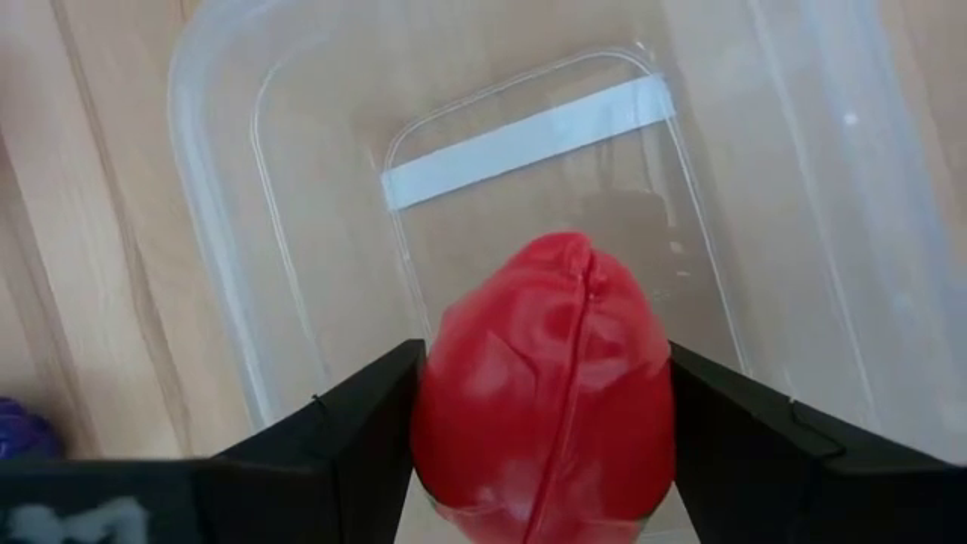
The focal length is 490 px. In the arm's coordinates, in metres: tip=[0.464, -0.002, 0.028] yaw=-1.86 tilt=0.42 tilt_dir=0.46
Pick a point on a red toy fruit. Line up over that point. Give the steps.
Red toy fruit: pixel (546, 378)
Where the gripper would land: (532, 357)
Error right in the picture ≈ 0.010 m
Error up in the picture ≈ 0.006 m, after correcting for the viewing angle (in raw pixels, the point is below the landing spot)
Picture right, in the arm's axes = (cos(yaw), sin(yaw)) = (cos(-1.86), sin(-1.86)) = (-0.285, -0.958)
Picture up, in the arm's axes = (-sin(yaw), cos(yaw)) = (0.958, -0.285)
Move = error right × picture right + error up × picture up = 0.010 × (-0.285, -0.958) + 0.006 × (0.958, -0.285) = (0.003, -0.011) m
New position = tip + move = (0.464, -0.002) + (0.003, -0.011) = (0.467, -0.013) m
Distance to move = √(0.003² + (-0.011)²) = 0.011 m
Lined up before the move (within 0.02 m)? 0.011 < 0.02, so yes
